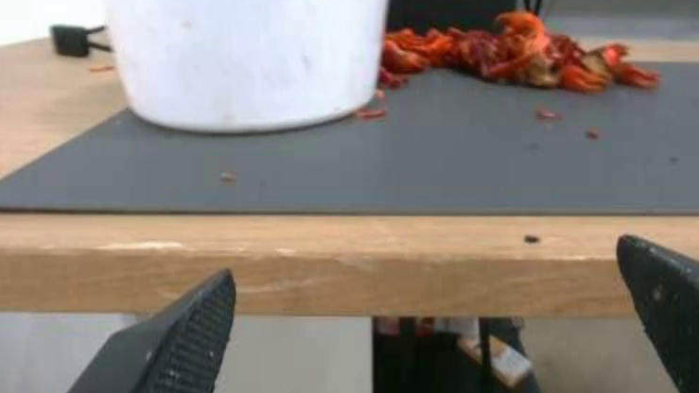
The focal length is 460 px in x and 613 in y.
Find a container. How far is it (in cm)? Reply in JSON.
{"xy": [248, 31], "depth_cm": 26.2}
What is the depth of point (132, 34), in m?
0.271
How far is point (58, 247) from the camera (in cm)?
17.3
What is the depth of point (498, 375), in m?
1.176
